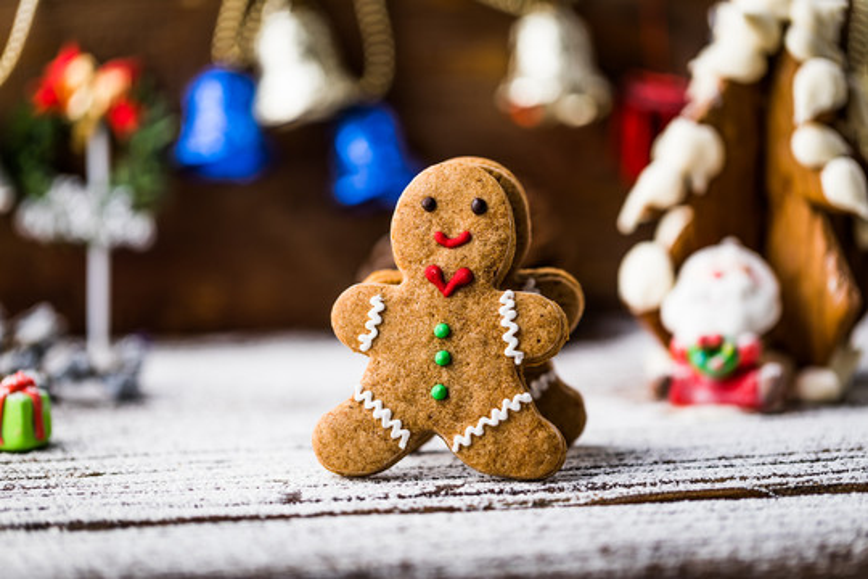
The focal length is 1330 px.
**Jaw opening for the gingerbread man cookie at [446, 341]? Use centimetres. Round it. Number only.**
9

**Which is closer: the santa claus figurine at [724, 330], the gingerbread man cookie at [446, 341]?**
gingerbread man cookie

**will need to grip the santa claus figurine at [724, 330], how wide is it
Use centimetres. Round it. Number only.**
4

